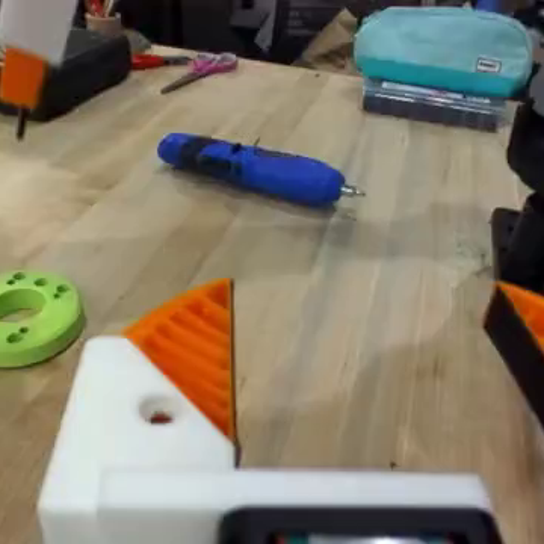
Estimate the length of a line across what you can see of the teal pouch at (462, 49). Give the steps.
True size ≈ 23.3 cm
Edge pixels: (357, 33), (532, 61)
Size in the image = √((532 − 357)² + (61 − 33)²) = 177 px
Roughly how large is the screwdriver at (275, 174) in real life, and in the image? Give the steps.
True size ≈ 22.8 cm
Edge pixels: (157, 150), (363, 192)
Size in the image = √((363 − 157)² + (192 − 150)²) = 210 px
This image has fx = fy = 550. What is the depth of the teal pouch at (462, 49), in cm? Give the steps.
Depth = focal length × true size ÷ size in the image = 550 × 23.3 ÷ 177 = 72.4 cm
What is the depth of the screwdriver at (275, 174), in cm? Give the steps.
Depth = focal length × true size ÷ size in the image = 550 × 22.8 ÷ 210 = 59.7 cm
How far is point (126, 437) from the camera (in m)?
0.123
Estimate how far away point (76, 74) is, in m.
0.735
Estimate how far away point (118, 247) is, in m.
0.494
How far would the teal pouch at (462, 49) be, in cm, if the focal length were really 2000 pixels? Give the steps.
Depth = focal length × true size ÷ size in the image = 2000 × 23.3 ÷ 177 = 263.3 cm
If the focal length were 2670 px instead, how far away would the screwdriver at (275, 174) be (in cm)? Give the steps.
Depth = focal length × true size ÷ size in the image = 2670 × 22.8 ÷ 210 = 289.9 cm
